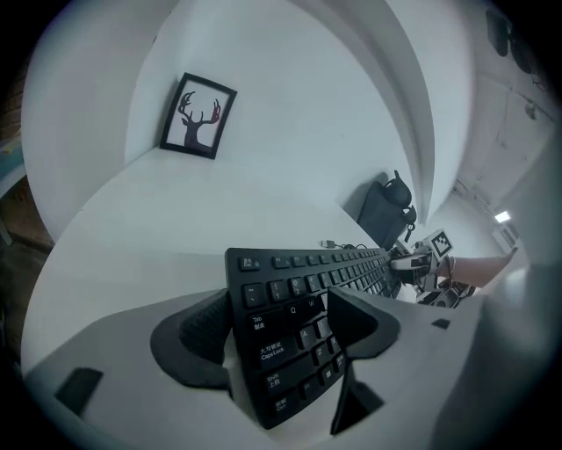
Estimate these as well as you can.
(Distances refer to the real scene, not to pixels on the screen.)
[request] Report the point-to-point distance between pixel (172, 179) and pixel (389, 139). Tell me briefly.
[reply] Approximately 94.5 cm.
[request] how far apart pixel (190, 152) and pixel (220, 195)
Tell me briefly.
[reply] About 20.0 cm, straight-line.
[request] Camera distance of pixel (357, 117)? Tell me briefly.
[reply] Pixel (357, 117) sits about 41.4 cm away.
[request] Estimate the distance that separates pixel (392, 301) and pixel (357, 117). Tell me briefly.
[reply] Approximately 65.3 cm.
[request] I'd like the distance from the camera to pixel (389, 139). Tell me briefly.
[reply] 53.6 cm, roughly.
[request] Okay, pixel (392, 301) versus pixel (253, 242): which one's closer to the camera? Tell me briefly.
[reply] pixel (392, 301)
